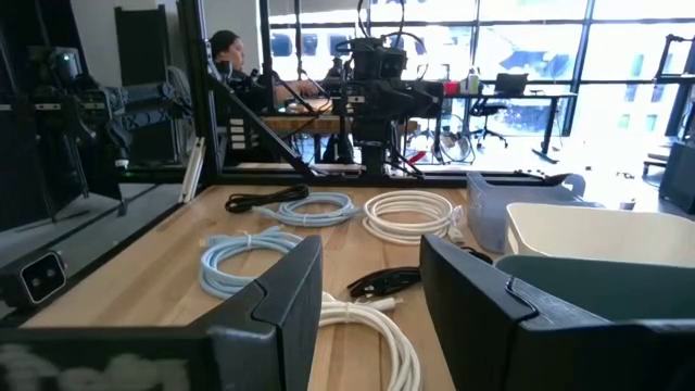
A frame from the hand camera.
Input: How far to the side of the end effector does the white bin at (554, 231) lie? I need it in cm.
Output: Roughly 25.0 cm right for the white bin at (554, 231).
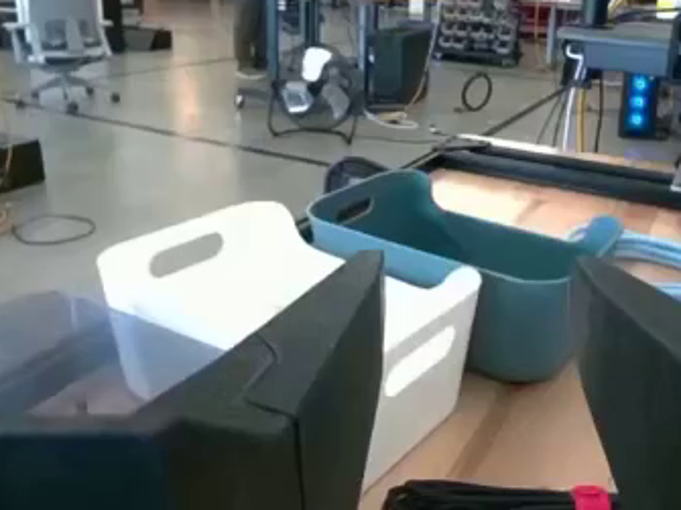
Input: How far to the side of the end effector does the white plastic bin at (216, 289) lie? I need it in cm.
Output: Roughly 14.6 cm left for the white plastic bin at (216, 289).
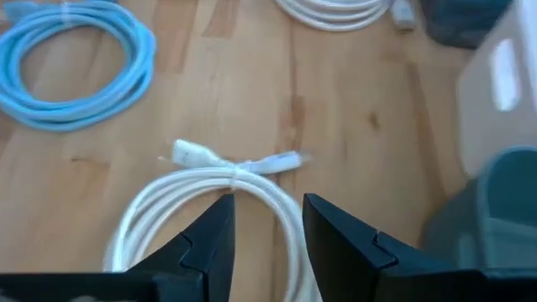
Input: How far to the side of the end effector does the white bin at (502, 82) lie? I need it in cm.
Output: Roughly 16.4 cm right for the white bin at (502, 82).
